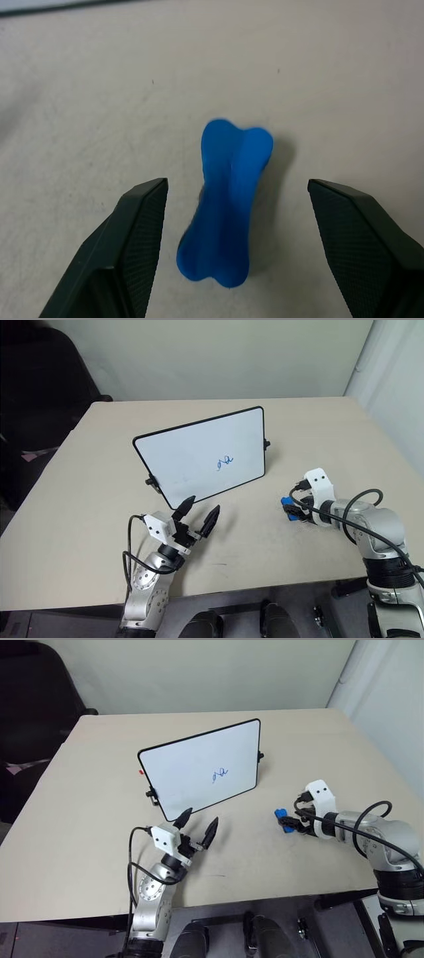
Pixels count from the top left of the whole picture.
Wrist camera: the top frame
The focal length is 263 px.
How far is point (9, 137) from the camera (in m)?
0.158
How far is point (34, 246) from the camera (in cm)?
12.5
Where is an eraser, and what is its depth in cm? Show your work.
Location: (226, 206)
Edge pixels: (210, 276), (238, 128)
Size in pixels = sqrt((238 - 210)^2 + (276 - 128)^2) = 151 px
Actual size: about 6.6 cm
Depth = focal length * actual size / size in pixels = 263 * 6.6 / 151 = 11.5 cm
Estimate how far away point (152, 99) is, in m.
0.163
